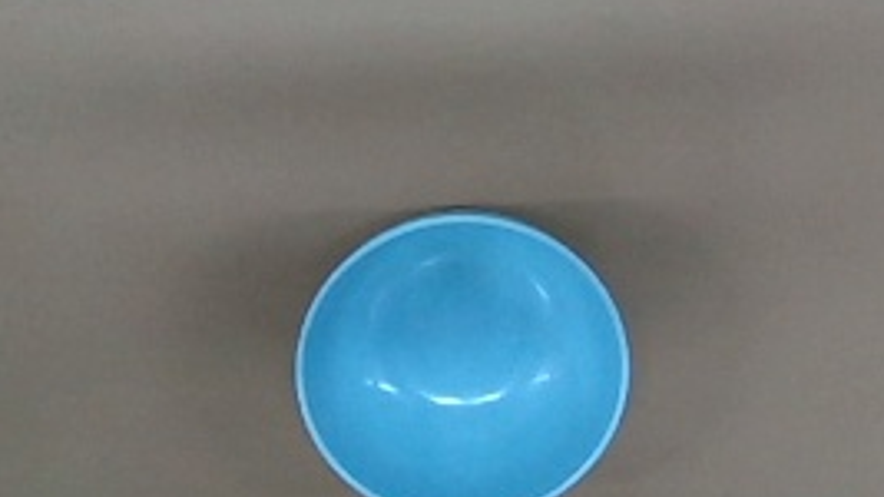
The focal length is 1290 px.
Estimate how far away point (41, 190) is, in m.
0.55
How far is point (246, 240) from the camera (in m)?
0.56
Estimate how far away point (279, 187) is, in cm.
55.4
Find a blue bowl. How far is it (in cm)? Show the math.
Position in the image: (458, 369)
Endpoints: (296, 369), (630, 369)
Apparent size = 630 - 296 = 334 px
Actual size ≈ 13.6 cm
Distance = focal length · actual size / apparent size = 1290 · 13.6 / 334 = 52.5 cm
